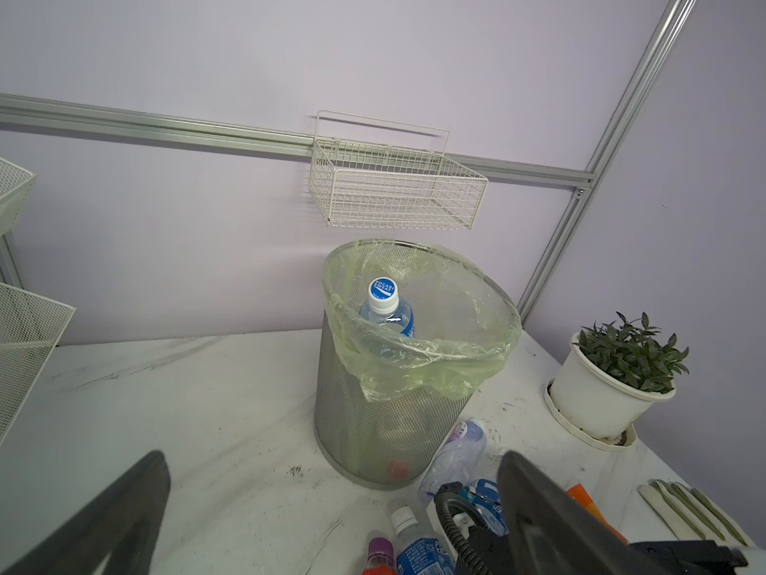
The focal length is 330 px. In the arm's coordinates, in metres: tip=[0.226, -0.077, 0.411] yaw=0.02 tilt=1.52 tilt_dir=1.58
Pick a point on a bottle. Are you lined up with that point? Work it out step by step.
Bottle: at (388, 310)
Where the gripper would land if lowered vertically: below the image
Error right in the image ≈ 0.073 m
Error up in the image ≈ 0.220 m
Image right, in the arm's axes = (cos(yaw), sin(yaw)) = (cos(0.02), sin(0.02)) = (1.000, 0.020)
Image up, in the arm's axes = (-sin(yaw), cos(yaw)) = (-0.020, 1.000)
Move = error right * image right + error up * image up = 0.073 * (1.000, 0.020) + 0.220 * (-0.020, 1.000) = (0.069, 0.221) m
Target = tip + move = (0.226, -0.077) + (0.069, 0.221) = (0.295, 0.144) m
Distance to move = sqrt(0.069^2 + 0.221^2) = 0.232 m
Lined up (within 0.02 m)? 0.232 >= 0.02, so no
